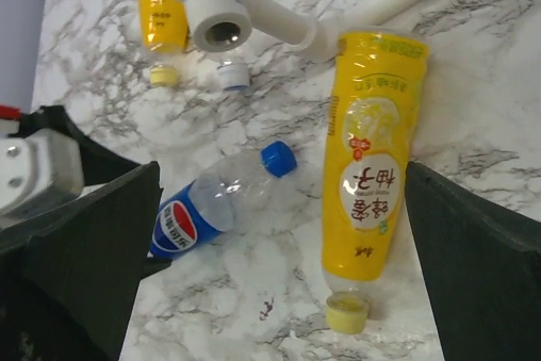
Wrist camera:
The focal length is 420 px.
- If a gradient fades the image to black at its bottom edge, which of the blue cap at (278,158) or the yellow cap at (347,308) would be dimmed more?
- The yellow cap
- Which way would a fan aimed from the blue cap at (278,158) at the yellow bottle at (380,65) push the air, right or left as seen by the camera?
- Right
- To lose sight of the yellow bottle at (380,65) as quickly as possible by panning, which way should the camera go, right or left?
- Left
